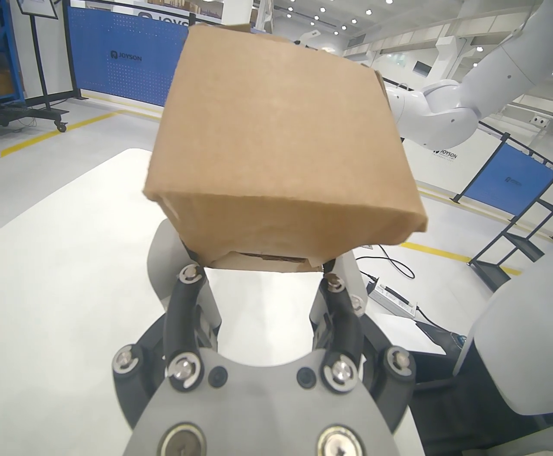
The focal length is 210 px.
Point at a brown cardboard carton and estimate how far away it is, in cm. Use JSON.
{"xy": [279, 165], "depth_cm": 5.7}
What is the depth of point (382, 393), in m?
0.06
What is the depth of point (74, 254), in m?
0.28
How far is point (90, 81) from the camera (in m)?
2.50
